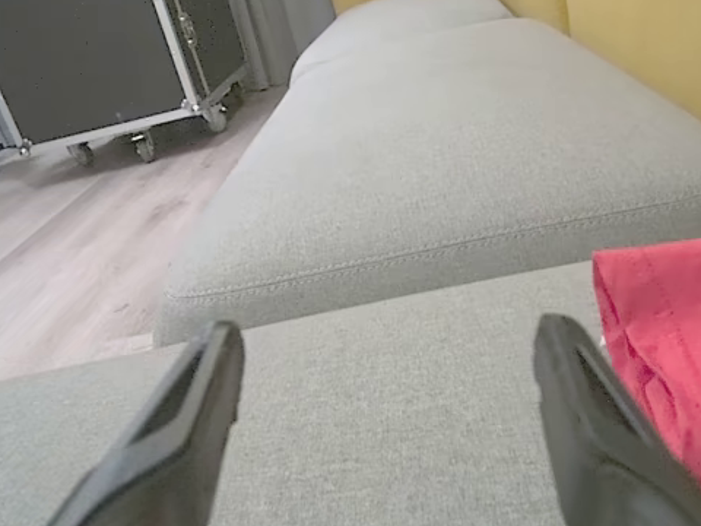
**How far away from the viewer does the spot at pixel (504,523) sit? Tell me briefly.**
Somewhere near 239 mm.

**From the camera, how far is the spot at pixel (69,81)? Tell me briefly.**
I'd say 2636 mm.

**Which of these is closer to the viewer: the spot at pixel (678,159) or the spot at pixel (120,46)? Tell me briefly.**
the spot at pixel (678,159)

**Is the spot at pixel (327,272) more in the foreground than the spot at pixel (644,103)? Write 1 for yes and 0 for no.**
1

